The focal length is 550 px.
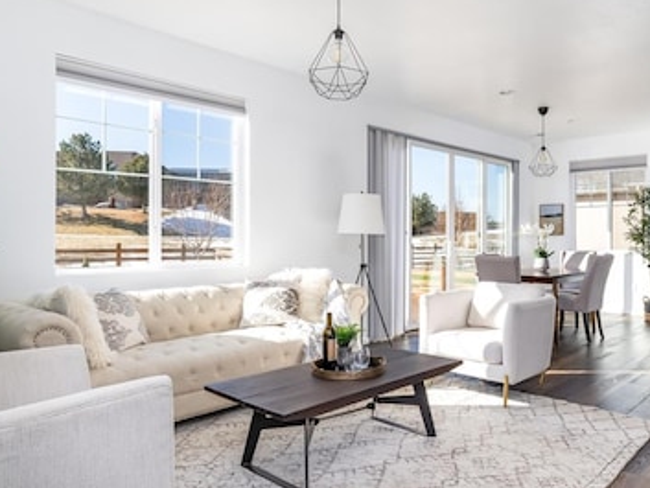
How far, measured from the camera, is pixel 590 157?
318 inches

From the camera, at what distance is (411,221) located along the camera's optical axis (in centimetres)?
680

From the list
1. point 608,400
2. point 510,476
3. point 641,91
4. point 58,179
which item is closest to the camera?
point 510,476

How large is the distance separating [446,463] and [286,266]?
9.44ft

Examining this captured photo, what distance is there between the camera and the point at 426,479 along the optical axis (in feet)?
8.40

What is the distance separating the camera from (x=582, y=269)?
6.56m

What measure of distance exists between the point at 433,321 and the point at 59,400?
300 cm

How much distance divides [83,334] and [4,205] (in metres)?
1.13

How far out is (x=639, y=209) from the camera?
24.2 feet

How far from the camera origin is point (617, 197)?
25.7ft

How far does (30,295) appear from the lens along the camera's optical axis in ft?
13.1

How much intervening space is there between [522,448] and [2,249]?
3.41 m

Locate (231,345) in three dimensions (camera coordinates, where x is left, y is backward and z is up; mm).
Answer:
(600, -3837, -686)

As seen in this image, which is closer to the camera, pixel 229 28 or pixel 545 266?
pixel 229 28

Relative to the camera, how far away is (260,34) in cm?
446

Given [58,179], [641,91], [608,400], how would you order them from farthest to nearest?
1. [641,91]
2. [58,179]
3. [608,400]

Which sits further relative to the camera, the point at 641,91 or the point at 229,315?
the point at 641,91

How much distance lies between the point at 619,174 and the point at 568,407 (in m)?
5.64

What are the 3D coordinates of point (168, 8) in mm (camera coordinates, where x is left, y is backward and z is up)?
(1016, -4102, 1588)

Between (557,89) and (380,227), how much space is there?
241 cm

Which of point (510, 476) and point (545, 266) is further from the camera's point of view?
point (545, 266)

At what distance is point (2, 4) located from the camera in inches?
155

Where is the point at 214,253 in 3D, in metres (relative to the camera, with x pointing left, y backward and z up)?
(0.91, -5.02, -0.09)
